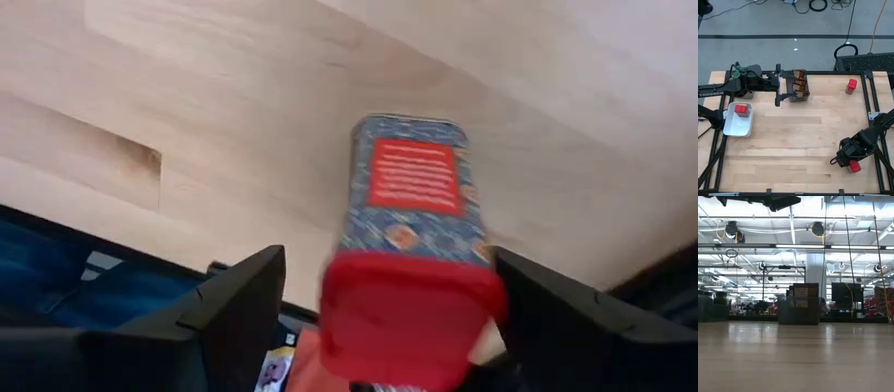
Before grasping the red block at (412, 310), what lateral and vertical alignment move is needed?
6 millimetres to the right and 5 millimetres down in the tool frame.

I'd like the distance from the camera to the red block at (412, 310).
The camera is 92 millimetres from the red block at (412, 310).

